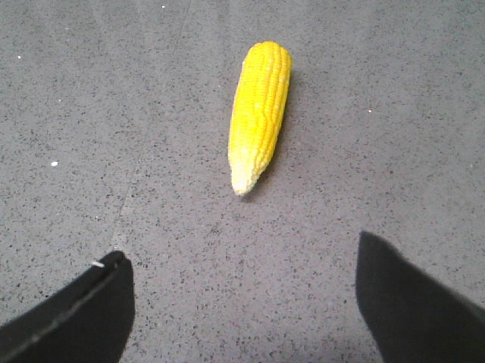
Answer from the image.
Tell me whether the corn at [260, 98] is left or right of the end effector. right
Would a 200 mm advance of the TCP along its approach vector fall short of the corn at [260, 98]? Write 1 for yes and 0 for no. 1
